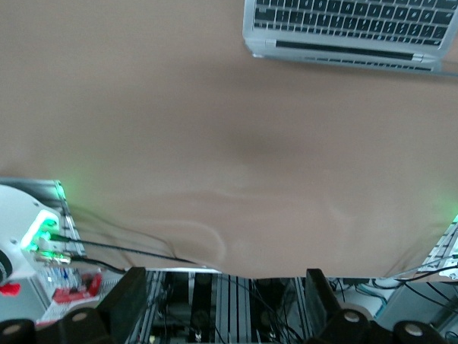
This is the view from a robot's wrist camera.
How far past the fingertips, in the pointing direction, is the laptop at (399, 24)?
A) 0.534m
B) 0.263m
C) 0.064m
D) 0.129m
B)
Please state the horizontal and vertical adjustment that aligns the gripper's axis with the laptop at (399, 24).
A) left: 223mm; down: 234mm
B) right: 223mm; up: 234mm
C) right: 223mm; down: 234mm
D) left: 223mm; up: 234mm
B)
